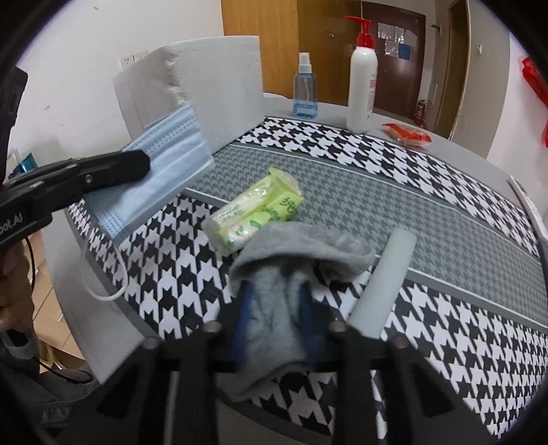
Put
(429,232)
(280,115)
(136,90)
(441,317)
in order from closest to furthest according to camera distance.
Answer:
(441,317), (429,232), (136,90), (280,115)

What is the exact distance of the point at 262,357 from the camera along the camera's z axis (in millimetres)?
90

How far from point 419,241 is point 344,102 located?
2.772 m

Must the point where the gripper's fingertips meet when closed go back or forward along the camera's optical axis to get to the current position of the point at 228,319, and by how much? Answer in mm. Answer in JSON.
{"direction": "back", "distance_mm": 46}

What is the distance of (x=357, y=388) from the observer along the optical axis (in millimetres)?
46

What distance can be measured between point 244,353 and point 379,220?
0.501ft

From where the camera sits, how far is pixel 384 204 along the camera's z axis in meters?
0.181

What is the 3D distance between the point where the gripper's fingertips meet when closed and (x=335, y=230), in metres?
0.071

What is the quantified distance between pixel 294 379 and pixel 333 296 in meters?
0.058

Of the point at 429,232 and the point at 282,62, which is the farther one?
the point at 282,62

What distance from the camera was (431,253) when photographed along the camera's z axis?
14.0 cm

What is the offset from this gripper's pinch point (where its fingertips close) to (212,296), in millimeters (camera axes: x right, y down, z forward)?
(-42, 6, 2)

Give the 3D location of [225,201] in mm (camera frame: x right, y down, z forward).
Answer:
(-46, -30, 194)

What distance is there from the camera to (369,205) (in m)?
0.180

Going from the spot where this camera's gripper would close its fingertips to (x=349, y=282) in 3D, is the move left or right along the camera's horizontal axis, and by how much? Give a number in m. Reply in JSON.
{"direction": "right", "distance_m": 0.050}

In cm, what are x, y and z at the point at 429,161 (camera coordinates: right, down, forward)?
(23.5, -10.9, 24.0)

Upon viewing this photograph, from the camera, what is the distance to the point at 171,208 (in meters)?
0.195

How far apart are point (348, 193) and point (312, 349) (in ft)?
0.522

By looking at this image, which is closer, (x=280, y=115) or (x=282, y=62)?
(x=280, y=115)

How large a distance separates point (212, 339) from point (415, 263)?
0.494 feet

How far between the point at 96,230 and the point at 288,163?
0.245 m

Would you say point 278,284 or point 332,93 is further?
point 332,93

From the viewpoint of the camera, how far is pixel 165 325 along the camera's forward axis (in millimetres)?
117

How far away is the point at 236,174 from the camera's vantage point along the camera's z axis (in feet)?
0.738

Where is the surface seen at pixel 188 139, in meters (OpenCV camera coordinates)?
(-0.055, -0.061, 0.118)

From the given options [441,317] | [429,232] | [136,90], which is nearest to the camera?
[441,317]

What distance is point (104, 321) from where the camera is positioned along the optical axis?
0.115m
